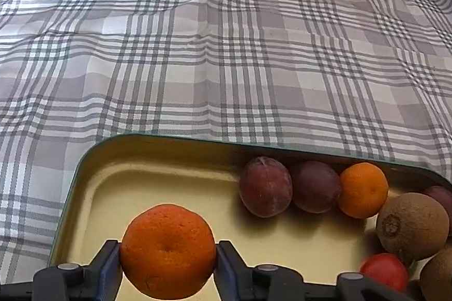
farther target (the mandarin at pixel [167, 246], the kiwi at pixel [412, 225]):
the kiwi
